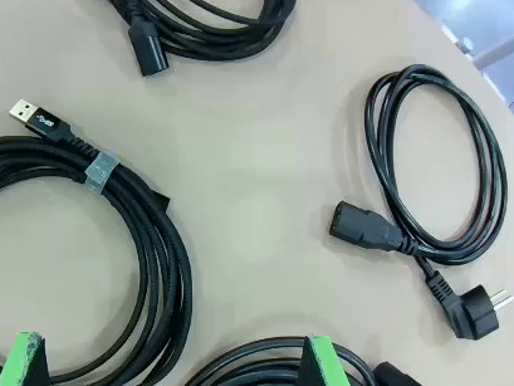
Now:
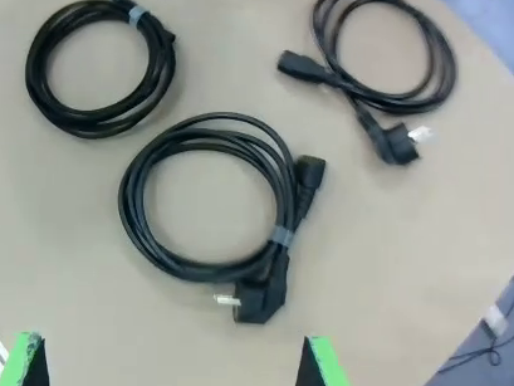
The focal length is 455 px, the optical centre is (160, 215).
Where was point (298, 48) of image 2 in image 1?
[350, 191]
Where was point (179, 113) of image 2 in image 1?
[201, 341]
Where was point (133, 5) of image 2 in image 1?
[89, 153]
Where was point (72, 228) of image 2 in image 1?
out of view
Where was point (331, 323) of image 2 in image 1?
out of view
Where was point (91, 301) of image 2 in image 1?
out of view
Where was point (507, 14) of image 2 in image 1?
out of view
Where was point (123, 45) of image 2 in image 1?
[78, 226]
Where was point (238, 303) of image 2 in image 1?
out of view
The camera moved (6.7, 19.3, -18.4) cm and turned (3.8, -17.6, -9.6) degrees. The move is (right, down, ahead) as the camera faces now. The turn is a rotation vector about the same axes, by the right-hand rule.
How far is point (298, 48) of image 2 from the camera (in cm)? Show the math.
Same point in image 1: (350, 191)
Lens distortion: too large to triangulate
Estimated depth ≈ 41.7 cm
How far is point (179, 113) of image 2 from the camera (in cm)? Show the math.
Same point in image 1: (201, 341)
Lens distortion: small
With the camera's turn undone = (201, 341) rotated by (-3.8, 17.6, 9.6) degrees = (325, 403)
Shift in y = 403 − 113 = 290 px
Pixels from centre = 403 − 215 = 188 px
Depth = (focal length × move down − pixels from centre × move ahead) / shift = (455 × 19.3 − 188 × (-18.4)) / 290 = (8781.5 − (-3459.2)) / 290 = 12240.7 / 290 = 42.2 cm
